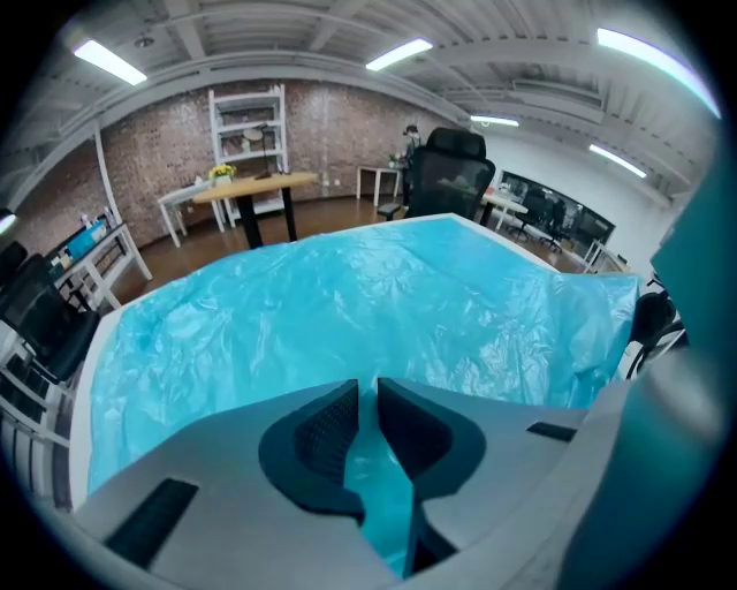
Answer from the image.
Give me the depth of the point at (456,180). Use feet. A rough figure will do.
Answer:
3 ft.
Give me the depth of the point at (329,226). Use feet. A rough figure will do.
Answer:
8 ft.
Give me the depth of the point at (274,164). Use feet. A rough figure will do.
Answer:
8 ft.
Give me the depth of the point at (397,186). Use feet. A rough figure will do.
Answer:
13 ft.
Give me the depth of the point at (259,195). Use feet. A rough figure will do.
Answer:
9 ft.
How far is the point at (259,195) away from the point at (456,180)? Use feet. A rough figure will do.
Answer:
10 ft.
